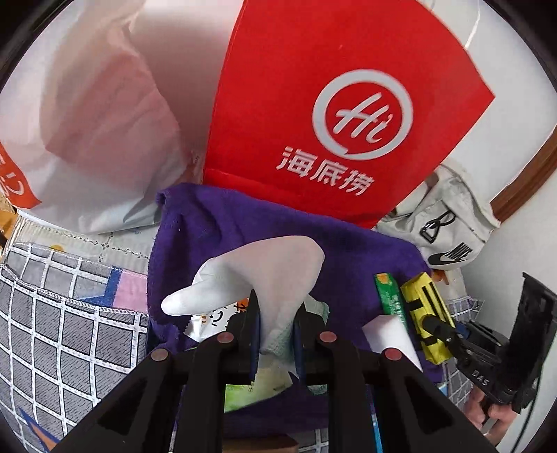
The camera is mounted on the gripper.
1. Does the gap between the lens and the purple towel located at (216, 237) exceed 500 mm? Answer yes or no.
no
2. Range to pixel (191, 104) (millimetres)?
200 mm
3. Of the two, the red Haidilao paper bag located at (313, 70) and the green strip pack located at (389, 296), which one is farther back?
the green strip pack
